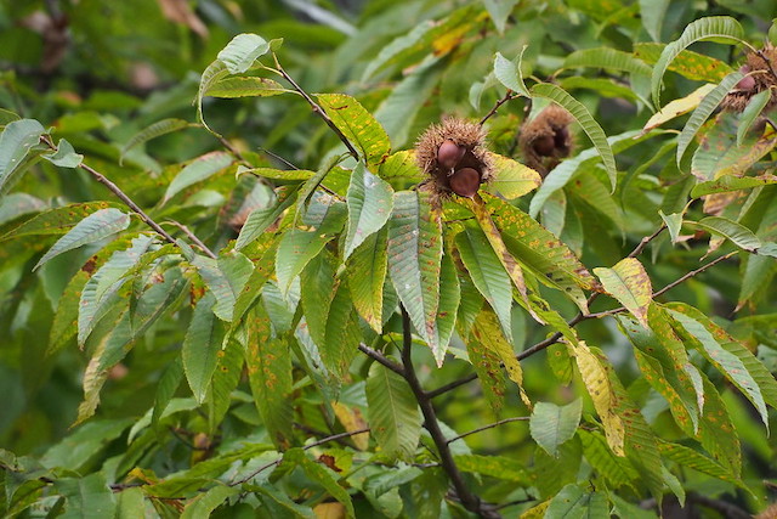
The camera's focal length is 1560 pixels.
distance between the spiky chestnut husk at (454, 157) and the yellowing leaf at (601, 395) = 22 cm.
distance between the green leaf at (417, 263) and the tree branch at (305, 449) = 33 cm.
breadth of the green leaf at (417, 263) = 4 cm.
